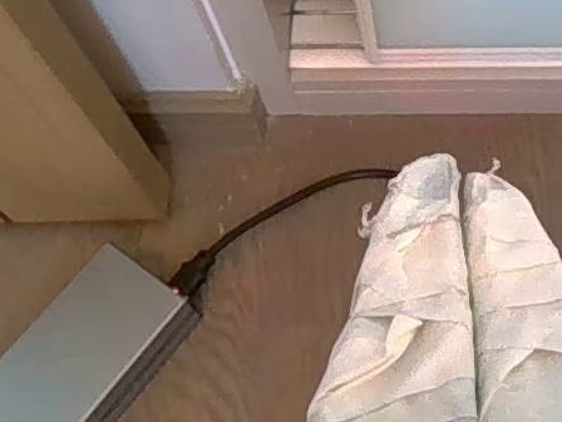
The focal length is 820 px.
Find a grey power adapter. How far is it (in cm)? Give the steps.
Location: (80, 363)
Edges: (23, 333), (115, 417)
Span in the image = √((115 - 23)² + (417 - 333)²) = 125 px
Real span ≈ 10.8 cm
Distance from the camera = focal length · real span / span in the image = 820 · 10.8 / 125 = 70.8 cm
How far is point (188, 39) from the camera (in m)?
0.70
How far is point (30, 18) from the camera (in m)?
0.52
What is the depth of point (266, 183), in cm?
80.4
